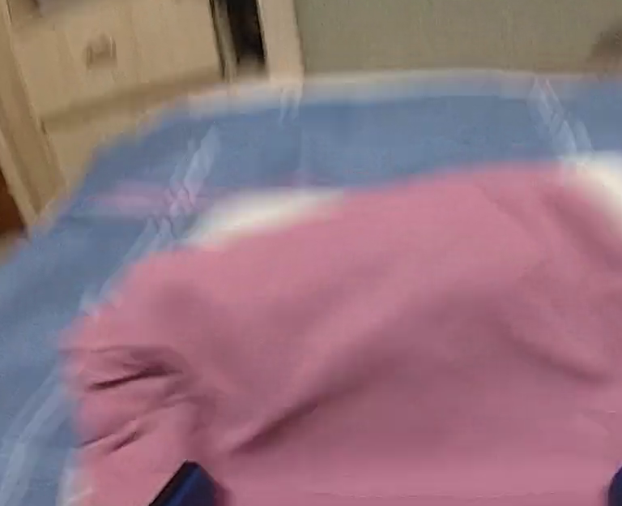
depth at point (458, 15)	0.619 m.
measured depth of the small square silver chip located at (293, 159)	Not in the image.
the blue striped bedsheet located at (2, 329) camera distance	0.294 m.
